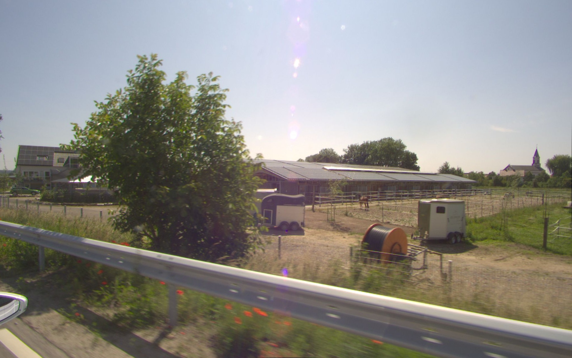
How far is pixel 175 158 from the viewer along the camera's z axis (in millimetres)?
6940

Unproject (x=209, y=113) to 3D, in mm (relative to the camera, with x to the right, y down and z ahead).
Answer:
(-2046, -1814, 7769)

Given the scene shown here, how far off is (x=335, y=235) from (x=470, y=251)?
818 centimetres

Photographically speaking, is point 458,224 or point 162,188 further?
point 458,224

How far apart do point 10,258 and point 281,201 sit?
1712cm

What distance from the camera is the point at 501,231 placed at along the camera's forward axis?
2214 cm

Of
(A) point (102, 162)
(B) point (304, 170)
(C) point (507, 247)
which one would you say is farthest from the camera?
(B) point (304, 170)

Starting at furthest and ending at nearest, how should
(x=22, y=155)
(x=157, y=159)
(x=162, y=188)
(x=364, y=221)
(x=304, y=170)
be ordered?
(x=22, y=155)
(x=304, y=170)
(x=364, y=221)
(x=157, y=159)
(x=162, y=188)

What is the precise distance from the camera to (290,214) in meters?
22.4

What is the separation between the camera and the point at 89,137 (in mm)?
6454

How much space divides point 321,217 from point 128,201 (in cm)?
2121

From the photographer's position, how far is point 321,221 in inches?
993

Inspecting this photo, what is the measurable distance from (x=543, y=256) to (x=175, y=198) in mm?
20009

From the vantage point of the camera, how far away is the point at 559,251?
18557mm

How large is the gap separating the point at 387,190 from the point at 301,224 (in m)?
37.7

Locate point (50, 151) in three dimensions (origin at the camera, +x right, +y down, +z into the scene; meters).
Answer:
(-56.96, -7.69, 70.66)

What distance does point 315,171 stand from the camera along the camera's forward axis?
164ft

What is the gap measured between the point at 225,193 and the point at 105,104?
12.9ft

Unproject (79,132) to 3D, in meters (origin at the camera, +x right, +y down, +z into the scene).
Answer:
(-4.80, -1.16, 6.78)

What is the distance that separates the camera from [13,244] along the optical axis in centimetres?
582

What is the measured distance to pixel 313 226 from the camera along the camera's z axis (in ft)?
77.2

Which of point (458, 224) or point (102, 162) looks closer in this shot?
point (102, 162)

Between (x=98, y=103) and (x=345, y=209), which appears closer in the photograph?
(x=98, y=103)
